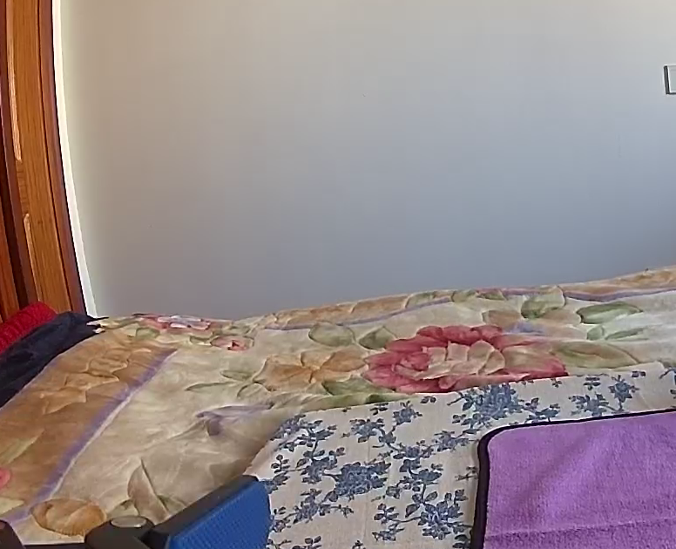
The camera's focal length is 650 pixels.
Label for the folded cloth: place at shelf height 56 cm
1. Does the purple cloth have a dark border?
Yes, it does
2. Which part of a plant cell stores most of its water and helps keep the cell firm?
The central vacuole
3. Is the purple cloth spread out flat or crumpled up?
Spread out flat
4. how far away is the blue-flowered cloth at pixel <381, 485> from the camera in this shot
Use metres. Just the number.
0.52
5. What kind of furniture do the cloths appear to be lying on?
A bed
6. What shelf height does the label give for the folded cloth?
The label gives a shelf height of 56 cm.
